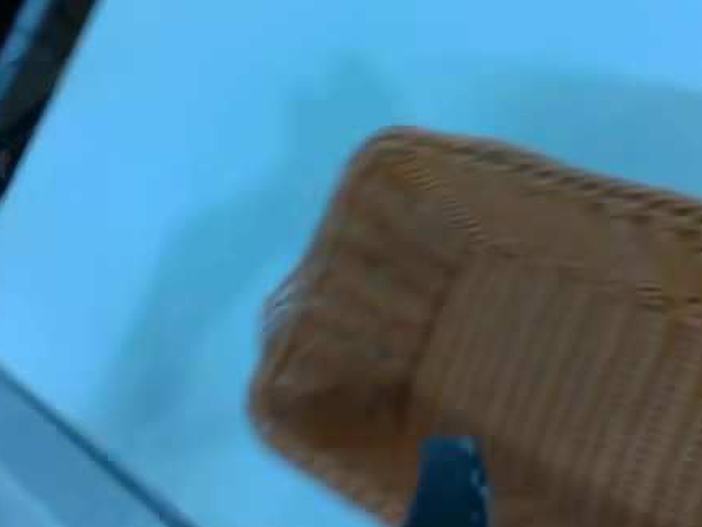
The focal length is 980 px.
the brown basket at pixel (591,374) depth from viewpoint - 56 cm
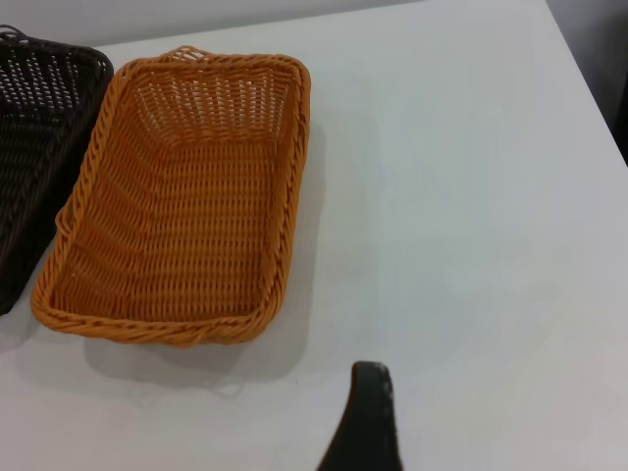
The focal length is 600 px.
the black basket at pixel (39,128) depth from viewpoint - 67 cm
